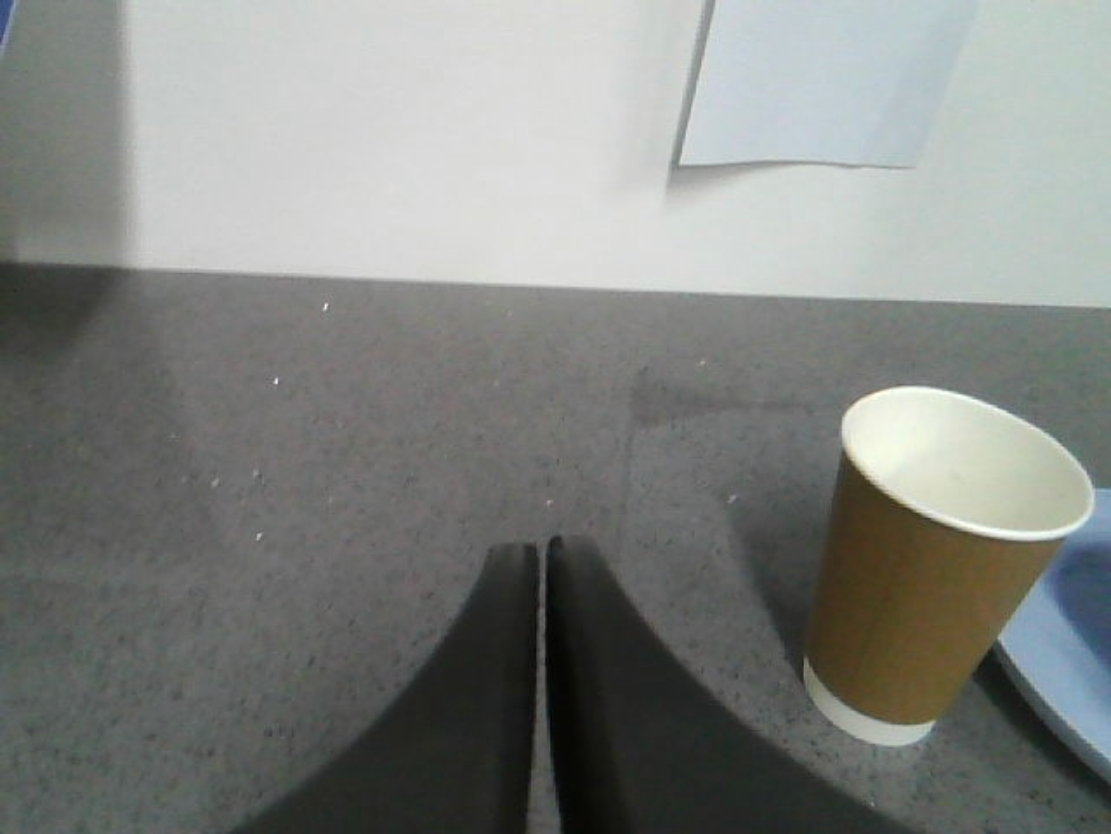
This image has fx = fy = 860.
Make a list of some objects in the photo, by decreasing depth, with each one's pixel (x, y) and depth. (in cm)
white paper sheet: [848, 82], 64.4 cm
blue plate: [1056, 648], 39.9 cm
brown paper cup: [946, 508], 37.1 cm

